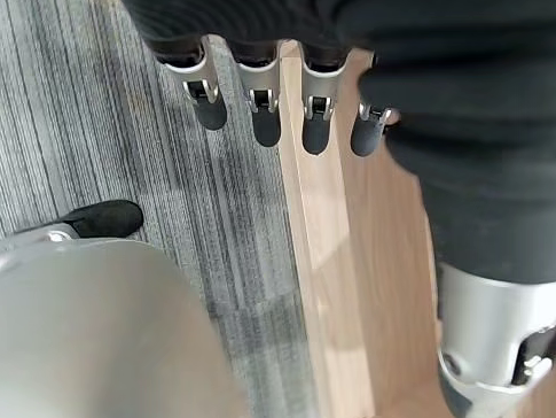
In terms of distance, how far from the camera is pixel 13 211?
52.5 centimetres

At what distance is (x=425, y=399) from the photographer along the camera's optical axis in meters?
0.760

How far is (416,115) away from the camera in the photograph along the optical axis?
61mm

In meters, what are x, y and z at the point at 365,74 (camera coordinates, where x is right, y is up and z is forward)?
(0.016, 0.024, 0.066)

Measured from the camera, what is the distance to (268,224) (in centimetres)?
71.7

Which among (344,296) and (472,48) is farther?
(344,296)

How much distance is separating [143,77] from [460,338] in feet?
2.092

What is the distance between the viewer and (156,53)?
11.5cm

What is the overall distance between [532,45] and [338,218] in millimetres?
683

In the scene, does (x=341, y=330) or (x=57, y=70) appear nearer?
(x=57, y=70)

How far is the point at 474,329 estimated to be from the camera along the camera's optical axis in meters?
0.069

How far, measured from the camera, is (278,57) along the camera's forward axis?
0.463 ft

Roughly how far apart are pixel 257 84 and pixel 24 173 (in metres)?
0.518

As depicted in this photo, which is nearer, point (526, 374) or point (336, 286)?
point (526, 374)

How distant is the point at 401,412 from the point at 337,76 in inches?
32.23

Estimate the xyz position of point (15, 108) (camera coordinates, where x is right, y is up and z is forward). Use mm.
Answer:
(-366, 139, 527)

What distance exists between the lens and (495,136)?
0.052 m

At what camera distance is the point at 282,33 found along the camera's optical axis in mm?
79

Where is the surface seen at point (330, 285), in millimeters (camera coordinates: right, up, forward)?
(108, -155, 712)

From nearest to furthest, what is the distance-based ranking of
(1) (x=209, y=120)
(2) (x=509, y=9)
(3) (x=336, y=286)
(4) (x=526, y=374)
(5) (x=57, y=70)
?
1. (2) (x=509, y=9)
2. (4) (x=526, y=374)
3. (1) (x=209, y=120)
4. (5) (x=57, y=70)
5. (3) (x=336, y=286)

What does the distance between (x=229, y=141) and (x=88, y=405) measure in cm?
56.9

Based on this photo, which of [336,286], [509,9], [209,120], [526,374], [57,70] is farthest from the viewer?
[336,286]

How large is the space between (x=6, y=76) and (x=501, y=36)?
2.114 ft
